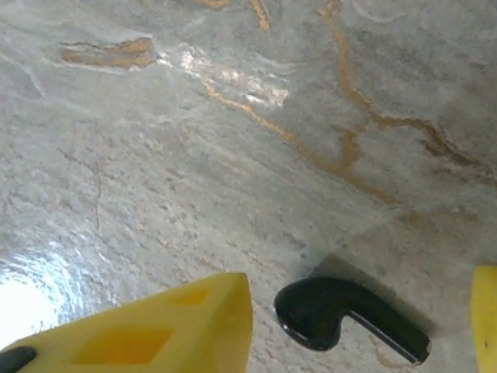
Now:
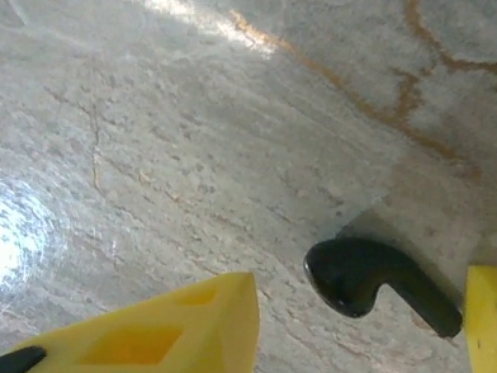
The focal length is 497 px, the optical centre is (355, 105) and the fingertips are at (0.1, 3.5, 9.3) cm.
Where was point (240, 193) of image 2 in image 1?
[218, 238]
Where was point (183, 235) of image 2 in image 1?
[173, 278]
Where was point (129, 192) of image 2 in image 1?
[127, 239]
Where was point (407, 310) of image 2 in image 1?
[371, 348]
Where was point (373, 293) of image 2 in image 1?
[338, 324]
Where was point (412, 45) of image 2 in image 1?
[347, 105]
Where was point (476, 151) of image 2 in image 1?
[411, 196]
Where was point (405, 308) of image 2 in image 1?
[369, 347]
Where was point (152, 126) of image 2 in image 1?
[144, 180]
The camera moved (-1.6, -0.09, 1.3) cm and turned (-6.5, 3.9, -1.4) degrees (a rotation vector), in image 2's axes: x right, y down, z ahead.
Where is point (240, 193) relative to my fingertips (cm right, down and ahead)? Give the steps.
Match in image 1: (218, 238)
Lens distortion: small
With the camera's turn undone = (218, 238) rotated by (6.5, -3.9, 1.4) degrees = (182, 178)
Disparity in x = 182 − 240 = -58 px
Pixels from centre = 182 − 355 = -173 px
Depth = (focal length × move right − pixels from centre × move ahead) ÷ disparity = (497 × (-1.6) − (-173) × 1.3) ÷ (-58) = (-795.2 − (-224.9)) ÷ (-58) = -570.3 ÷ (-58) = 9.8 cm
Right of the camera = (x − centre x) × depth ÷ focal length = (240 − 355) × 9.8 ÷ 497 = -2.3 cm
Down from the camera = (y − centre y) × depth ÷ focal length = (193 − 105) × 9.8 ÷ 497 = 1.7 cm
From the fingertips = (right, down, depth) − fingertips = (-2.3, 1.7, 9.8) − (0.1, 3.5, 9.3) = (-2.4, -1.8, 0.5) cm
Would the fingertips close on that exact spot? maybe
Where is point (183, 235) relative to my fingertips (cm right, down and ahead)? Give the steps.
Match in image 1: (173, 278)
Lens distortion: small
With the camera's turn undone = (173, 278) rotated by (6.5, -3.9, 1.4) degrees = (137, 216)
Disparity in x = 137 − 183 = -46 px
Pixels from centre = 137 − 355 = -218 px
Depth = (focal length × move right − pixels from centre × move ahead) ÷ disparity = (497 × (-1.6) − (-218) × 1.3) ÷ (-46) = (-795.2 − (-283.4)) ÷ (-46) = -511.8 ÷ (-46) = 11.1 cm
Right of the camera = (x − centre x) × depth ÷ focal length = (183 − 355) × 11.1 ÷ 497 = -3.8 cm
Down from the camera = (y − centre y) × depth ÷ focal length = (235 − 105) × 11.1 ÷ 497 = 2.9 cm
From the fingertips = (right, down, depth) − fingertips = (-3.8, 2.9, 11.1) − (0.1, 3.5, 9.3) = (-3.9, -0.6, 1.8) cm
Would the fingertips close on that exact spot? no
